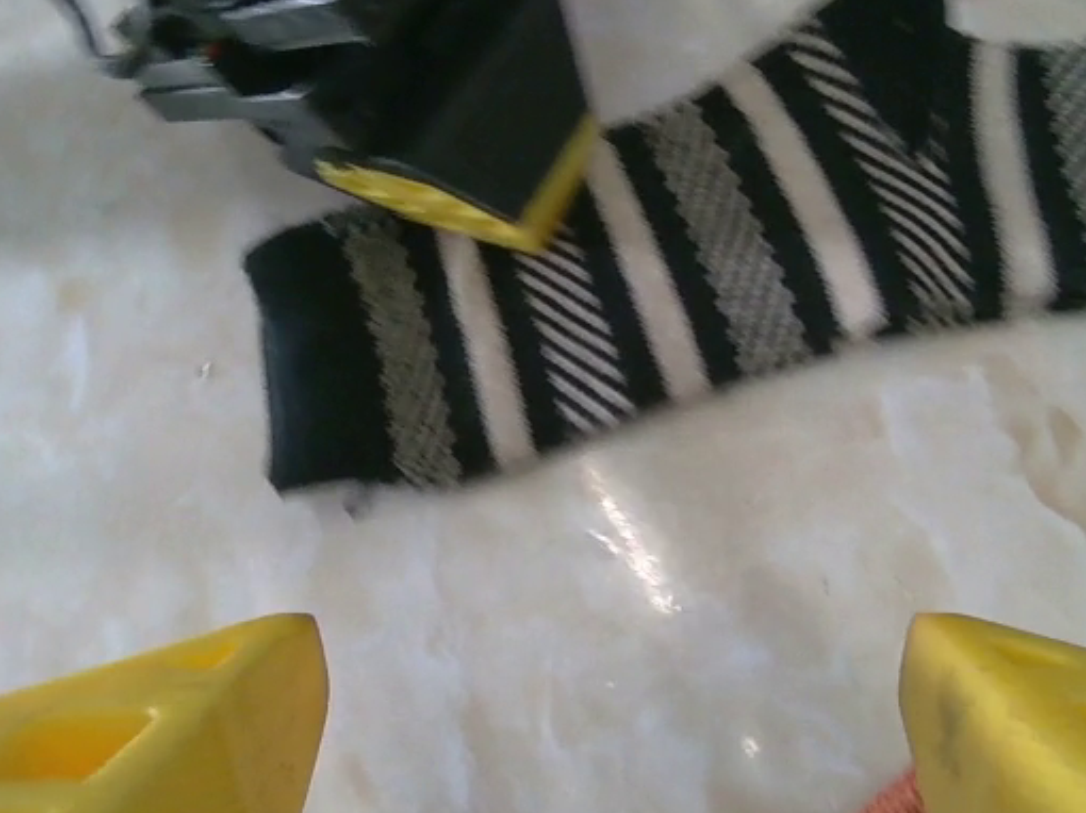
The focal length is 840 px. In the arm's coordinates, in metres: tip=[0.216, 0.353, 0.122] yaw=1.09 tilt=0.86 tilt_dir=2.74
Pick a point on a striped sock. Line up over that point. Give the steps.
Striped sock: at (895, 173)
Spot straight below the gripper: (658, 676)
Error right in the image: about 0.068 m
Error up in the image: about 0.123 m
Image right, in the arm's axes = (cos(yaw), sin(yaw)) = (cos(1.09), sin(1.09)) = (0.462, 0.887)
Image up, in the arm's axes = (-sin(yaw), cos(yaw)) = (-0.887, 0.462)
Move = error right * image right + error up * image up = 0.068 * (0.462, 0.887) + 0.123 * (-0.887, 0.462) = (-0.078, 0.117) m
Goal = tip + move = (0.216, 0.353) + (-0.078, 0.117) = (0.138, 0.470) m
Length of the move = sqrt((-0.078)^2 + 0.117^2) = 0.141 m
Lined up already (within 0.02 m)? 0.141 >= 0.02, so no
